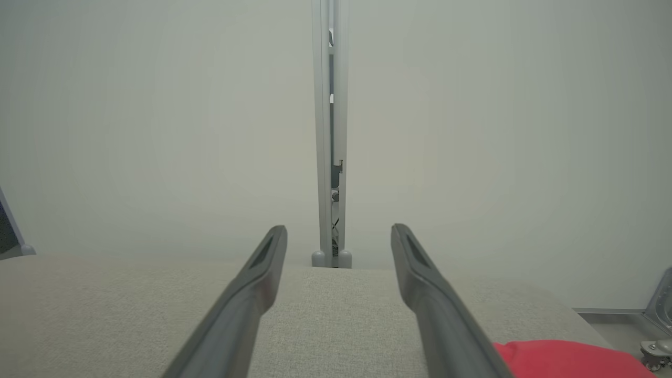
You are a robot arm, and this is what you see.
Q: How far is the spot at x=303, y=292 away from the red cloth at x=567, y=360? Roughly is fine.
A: 12 in
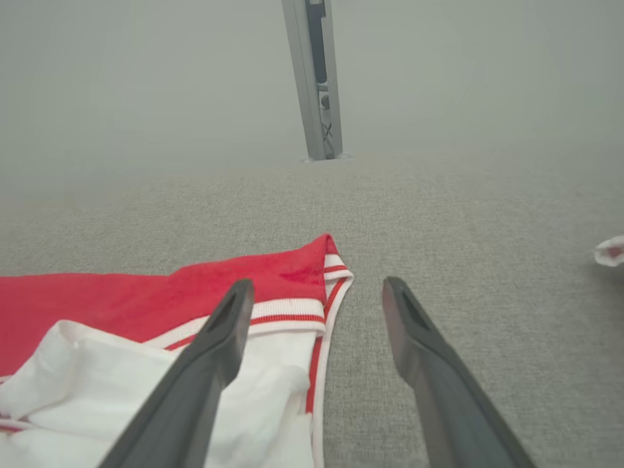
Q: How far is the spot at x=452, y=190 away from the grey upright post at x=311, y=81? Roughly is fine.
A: 16 in
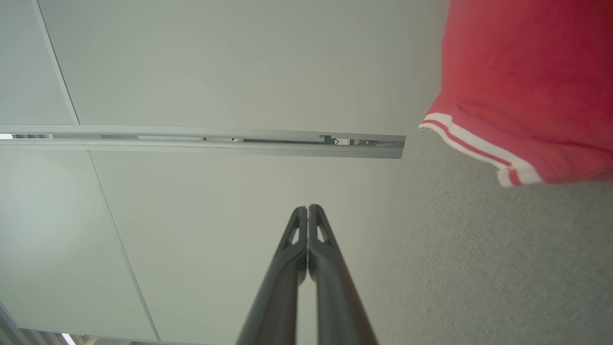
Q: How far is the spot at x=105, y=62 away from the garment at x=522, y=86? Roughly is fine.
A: 36 in
